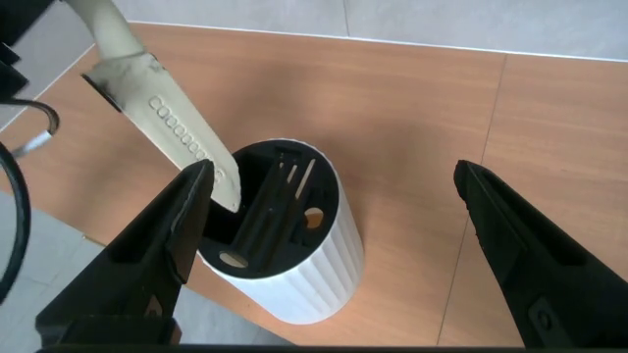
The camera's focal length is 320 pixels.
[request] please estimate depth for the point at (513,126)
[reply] It's 20.9 in away.
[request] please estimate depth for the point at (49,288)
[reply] It's 41.1 in away.
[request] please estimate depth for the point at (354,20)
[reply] It's 27.7 in away.
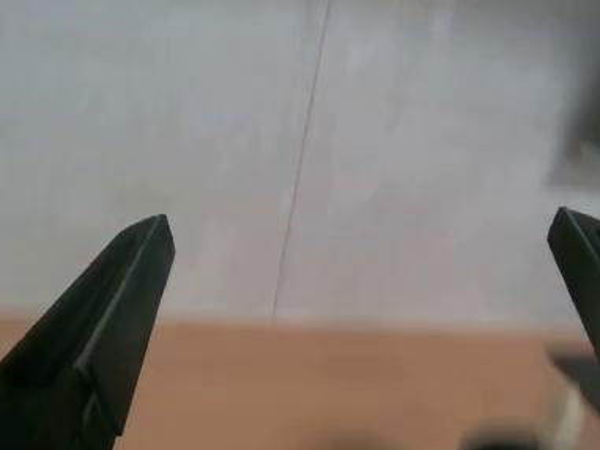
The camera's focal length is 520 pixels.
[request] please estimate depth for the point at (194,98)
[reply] It's 28.5 in away.
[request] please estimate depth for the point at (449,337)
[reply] It's 37.6 in away.
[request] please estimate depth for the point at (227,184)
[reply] It's 31.2 in away.
